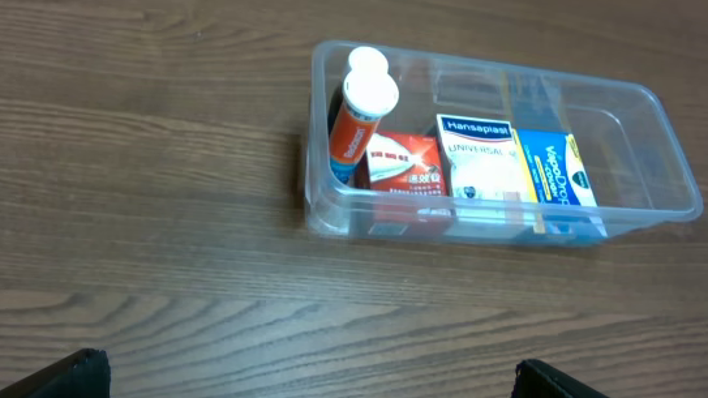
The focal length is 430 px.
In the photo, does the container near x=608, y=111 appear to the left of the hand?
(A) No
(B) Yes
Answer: A
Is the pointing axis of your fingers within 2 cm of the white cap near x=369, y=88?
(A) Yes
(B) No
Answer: B
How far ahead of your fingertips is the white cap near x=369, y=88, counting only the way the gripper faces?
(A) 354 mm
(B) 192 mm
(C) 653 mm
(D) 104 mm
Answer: B
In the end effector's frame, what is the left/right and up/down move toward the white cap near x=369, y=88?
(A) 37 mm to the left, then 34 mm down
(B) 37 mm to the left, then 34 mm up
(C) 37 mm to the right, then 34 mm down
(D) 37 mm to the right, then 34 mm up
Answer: D
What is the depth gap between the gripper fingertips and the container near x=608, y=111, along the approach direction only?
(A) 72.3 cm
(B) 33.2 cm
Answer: B
